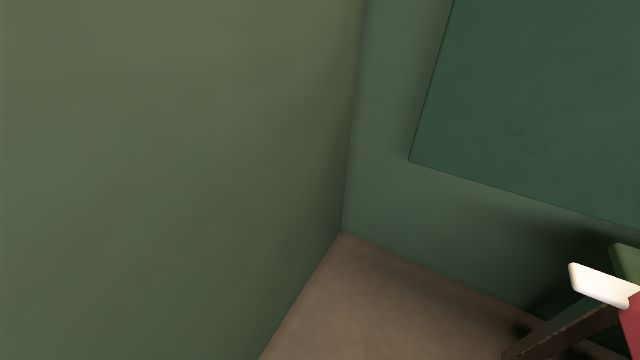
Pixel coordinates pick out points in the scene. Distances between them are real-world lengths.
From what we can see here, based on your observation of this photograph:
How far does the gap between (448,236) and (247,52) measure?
3.690 feet

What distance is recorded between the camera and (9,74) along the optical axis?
22.9 cm

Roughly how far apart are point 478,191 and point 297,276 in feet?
2.71

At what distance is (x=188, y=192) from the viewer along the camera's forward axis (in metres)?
0.45

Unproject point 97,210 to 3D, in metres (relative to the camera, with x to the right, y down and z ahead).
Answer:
(-0.293, 0.040, 0.330)

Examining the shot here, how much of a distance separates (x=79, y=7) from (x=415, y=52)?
2.682 ft

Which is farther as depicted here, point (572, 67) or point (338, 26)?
point (338, 26)

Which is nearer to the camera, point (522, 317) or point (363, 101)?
point (363, 101)

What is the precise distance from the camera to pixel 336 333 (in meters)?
1.11

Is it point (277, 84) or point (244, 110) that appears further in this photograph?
point (277, 84)

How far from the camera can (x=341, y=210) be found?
1.41m

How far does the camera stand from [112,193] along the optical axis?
13.34 inches

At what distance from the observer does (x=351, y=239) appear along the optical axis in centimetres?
149.0

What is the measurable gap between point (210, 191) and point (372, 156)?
78.2 centimetres

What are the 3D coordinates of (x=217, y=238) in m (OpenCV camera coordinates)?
(-0.229, 0.131, 0.559)

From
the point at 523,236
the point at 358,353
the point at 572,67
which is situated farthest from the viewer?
the point at 358,353

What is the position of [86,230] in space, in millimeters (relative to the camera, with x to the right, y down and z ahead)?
(-304, 66, 326)

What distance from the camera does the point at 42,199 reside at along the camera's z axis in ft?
0.91

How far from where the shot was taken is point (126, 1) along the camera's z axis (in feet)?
0.94

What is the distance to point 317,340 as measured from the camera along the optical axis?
1.08m

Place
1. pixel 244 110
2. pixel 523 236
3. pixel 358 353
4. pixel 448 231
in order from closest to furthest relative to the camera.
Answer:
pixel 244 110 < pixel 523 236 < pixel 358 353 < pixel 448 231

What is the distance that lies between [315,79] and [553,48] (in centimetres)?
53.8

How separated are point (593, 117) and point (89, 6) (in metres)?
0.91
